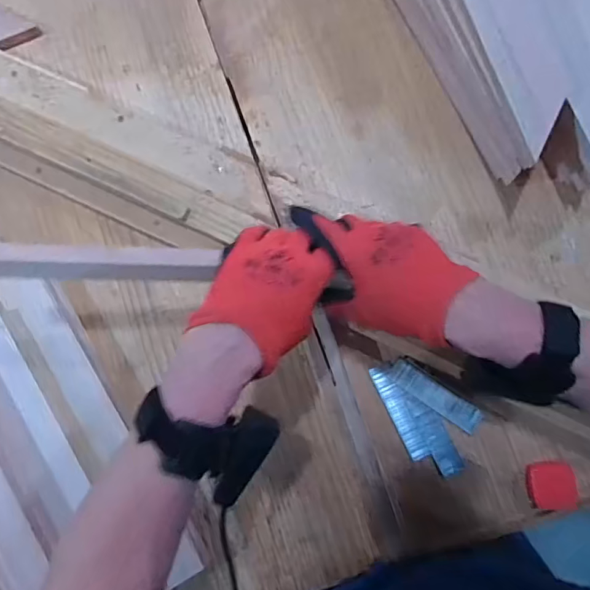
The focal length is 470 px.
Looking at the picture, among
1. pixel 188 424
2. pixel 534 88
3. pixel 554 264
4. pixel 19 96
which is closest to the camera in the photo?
pixel 188 424

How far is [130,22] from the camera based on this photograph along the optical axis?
0.640 m

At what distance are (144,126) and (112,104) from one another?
5.9cm

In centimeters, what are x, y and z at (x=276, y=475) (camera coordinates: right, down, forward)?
(-2.2, 21.6, 55.9)

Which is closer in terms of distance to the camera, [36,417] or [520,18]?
[520,18]

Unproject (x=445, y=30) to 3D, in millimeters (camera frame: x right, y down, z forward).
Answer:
(162, -284, 504)

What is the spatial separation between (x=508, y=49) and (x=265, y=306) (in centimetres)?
35.8

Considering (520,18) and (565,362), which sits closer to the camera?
(565,362)

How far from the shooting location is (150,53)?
63.2 centimetres

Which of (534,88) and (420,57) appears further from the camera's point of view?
(420,57)

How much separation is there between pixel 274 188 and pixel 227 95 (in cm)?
15.1

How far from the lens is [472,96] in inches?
20.56

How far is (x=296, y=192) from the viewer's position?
56.5 cm

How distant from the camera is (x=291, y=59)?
1.977 feet

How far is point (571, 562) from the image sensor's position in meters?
0.619

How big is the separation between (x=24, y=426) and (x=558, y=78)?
0.685 m

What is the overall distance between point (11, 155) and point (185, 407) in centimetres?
50.0

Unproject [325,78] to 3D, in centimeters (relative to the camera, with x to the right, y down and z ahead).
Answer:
(3.9, -27.4, 59.5)

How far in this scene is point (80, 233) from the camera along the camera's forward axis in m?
0.618

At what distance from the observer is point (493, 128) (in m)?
0.508

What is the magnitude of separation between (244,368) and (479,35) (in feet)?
1.290

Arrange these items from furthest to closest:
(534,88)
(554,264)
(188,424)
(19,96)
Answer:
(19,96)
(554,264)
(534,88)
(188,424)

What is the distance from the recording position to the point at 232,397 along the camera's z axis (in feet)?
1.059
